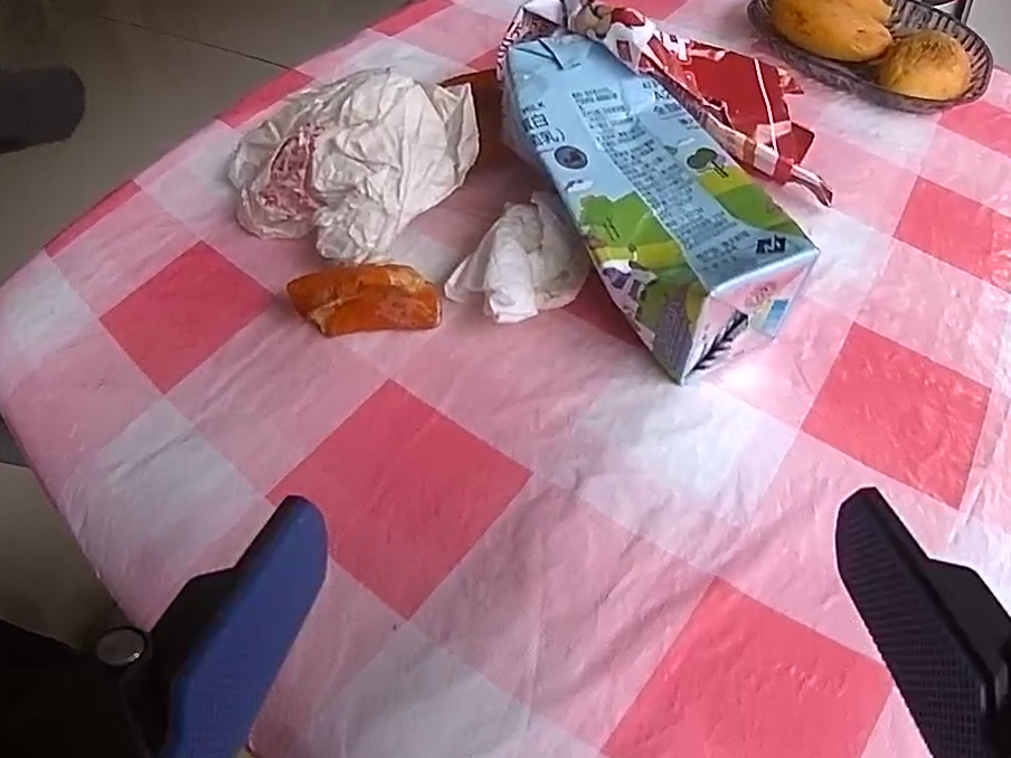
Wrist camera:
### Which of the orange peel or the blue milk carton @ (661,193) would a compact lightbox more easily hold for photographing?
the orange peel

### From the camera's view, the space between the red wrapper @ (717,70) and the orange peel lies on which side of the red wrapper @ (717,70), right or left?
left

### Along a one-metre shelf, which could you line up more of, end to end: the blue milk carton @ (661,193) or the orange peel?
the orange peel

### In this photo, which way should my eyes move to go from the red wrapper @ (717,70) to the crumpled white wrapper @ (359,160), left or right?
left

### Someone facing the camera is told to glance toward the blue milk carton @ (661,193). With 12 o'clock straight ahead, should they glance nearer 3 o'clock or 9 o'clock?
9 o'clock

